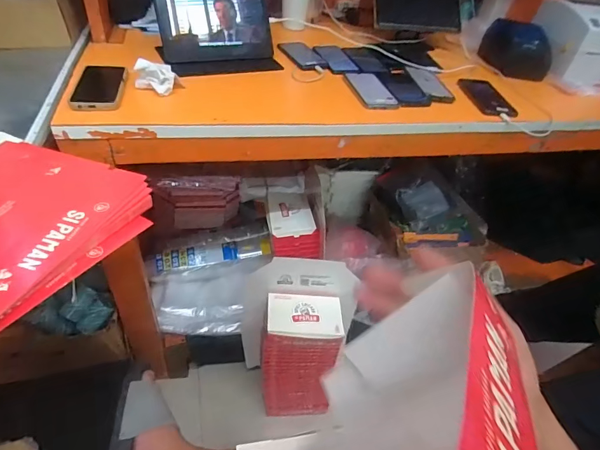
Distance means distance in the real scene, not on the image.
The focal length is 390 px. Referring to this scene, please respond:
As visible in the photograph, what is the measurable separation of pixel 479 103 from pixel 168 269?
928mm

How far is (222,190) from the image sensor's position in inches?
49.22

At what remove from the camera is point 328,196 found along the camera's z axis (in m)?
1.45

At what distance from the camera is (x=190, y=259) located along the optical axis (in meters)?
1.16

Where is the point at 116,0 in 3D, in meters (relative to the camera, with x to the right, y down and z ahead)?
(-0.529, -0.646, 1.115)

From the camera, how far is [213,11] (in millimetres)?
859

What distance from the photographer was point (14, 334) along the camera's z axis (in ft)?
2.79

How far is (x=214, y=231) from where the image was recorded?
4.089 feet

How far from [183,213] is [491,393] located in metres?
1.19

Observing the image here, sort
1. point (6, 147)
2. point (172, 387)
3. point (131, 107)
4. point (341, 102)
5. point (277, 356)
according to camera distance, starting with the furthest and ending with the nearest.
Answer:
1. point (172, 387)
2. point (277, 356)
3. point (341, 102)
4. point (131, 107)
5. point (6, 147)

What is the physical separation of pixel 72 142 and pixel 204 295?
24.76 inches

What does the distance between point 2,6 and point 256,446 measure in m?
0.95

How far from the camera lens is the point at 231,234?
1.24 m

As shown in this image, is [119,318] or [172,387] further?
[172,387]

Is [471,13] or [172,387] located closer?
[172,387]

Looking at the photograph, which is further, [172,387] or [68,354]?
[172,387]

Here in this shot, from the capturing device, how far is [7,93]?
0.69 m

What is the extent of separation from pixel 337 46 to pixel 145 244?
2.710 ft

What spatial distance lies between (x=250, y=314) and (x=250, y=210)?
507 mm

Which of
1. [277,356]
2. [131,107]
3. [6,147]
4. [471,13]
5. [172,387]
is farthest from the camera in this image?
[471,13]

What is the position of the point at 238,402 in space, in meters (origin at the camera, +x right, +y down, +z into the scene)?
(-0.178, 0.511, 1.113)

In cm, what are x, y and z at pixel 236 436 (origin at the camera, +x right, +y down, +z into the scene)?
(-17.8, 59.4, 108.7)

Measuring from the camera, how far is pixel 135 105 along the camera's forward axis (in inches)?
27.21
